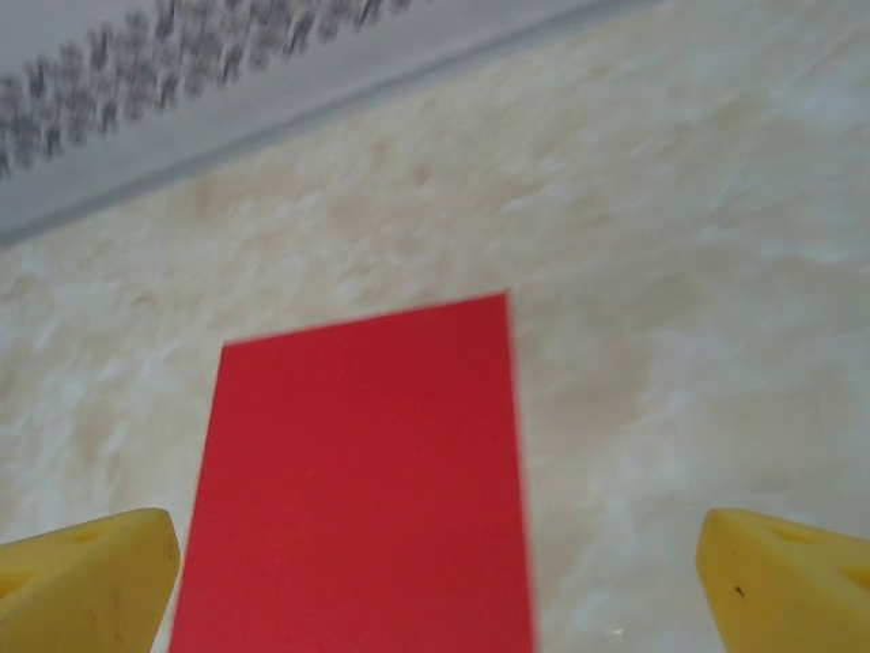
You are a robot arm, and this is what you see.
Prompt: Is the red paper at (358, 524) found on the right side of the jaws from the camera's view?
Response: No.

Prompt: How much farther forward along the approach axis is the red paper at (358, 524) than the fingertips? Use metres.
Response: About 0.125 m.

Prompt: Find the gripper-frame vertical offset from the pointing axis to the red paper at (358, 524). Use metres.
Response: 0.125 m down.

